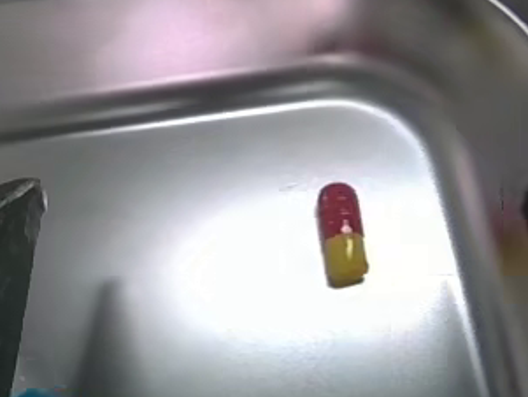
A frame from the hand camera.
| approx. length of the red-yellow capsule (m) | 0.019 |
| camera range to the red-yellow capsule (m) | 0.128 |
